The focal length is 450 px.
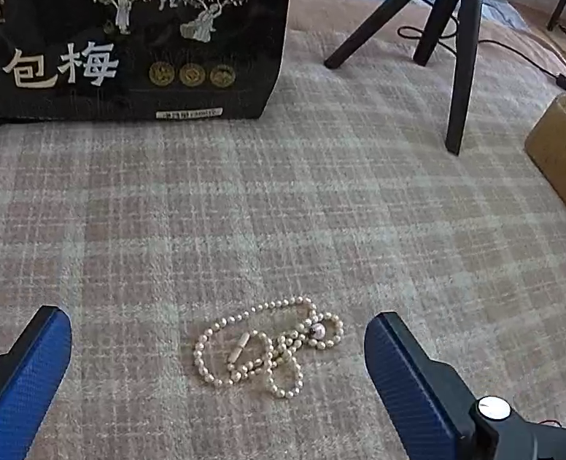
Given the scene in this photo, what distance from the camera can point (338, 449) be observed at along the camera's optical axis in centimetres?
19.9

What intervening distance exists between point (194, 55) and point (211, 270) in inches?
5.27

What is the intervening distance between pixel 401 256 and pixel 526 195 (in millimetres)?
158

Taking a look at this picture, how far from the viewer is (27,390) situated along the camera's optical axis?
82 mm

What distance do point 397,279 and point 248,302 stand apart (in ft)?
0.303

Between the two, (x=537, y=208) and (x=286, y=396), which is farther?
(x=537, y=208)

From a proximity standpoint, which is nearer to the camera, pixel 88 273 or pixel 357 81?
pixel 88 273

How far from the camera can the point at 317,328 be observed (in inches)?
9.21

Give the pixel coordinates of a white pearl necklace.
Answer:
(270, 345)

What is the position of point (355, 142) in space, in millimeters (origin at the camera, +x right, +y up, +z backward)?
(55, 64, -330)

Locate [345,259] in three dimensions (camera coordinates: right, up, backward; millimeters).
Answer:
(37, -17, -265)

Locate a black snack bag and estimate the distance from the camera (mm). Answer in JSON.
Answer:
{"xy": [103, 28], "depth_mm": 239}

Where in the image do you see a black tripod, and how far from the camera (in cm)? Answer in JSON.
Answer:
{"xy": [466, 28], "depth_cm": 31.0}

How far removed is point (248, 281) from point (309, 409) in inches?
3.01

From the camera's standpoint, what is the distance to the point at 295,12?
435mm

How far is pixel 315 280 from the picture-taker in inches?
9.96

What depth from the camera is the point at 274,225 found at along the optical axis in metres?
0.269

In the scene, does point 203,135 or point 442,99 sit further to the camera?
point 442,99

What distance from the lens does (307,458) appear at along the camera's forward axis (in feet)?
0.636

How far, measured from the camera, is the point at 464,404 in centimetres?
8.0
